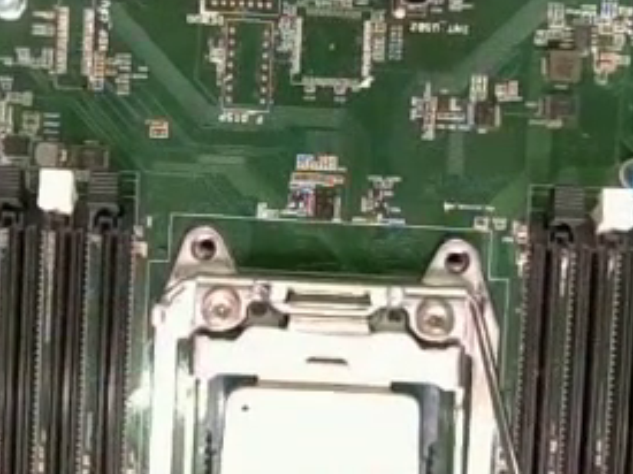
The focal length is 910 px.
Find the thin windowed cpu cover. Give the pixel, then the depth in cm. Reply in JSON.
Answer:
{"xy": [180, 468], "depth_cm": 20.8}

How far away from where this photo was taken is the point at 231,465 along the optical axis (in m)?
0.201

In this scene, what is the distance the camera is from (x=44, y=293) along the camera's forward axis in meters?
0.203

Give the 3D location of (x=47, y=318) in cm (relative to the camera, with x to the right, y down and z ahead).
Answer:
(-6.0, 1.8, 20.4)

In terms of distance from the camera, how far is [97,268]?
20.3 cm

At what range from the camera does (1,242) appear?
201mm

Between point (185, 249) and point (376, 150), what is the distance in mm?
48

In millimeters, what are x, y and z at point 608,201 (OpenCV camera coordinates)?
(59, -7, 185)

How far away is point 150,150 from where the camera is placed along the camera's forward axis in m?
0.201

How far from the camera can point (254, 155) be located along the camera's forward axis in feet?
0.661

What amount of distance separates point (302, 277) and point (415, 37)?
2.30 inches

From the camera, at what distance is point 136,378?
0.206m

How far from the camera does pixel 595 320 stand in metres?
0.203

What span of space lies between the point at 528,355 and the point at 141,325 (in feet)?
0.281

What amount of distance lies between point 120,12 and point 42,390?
8.6 centimetres
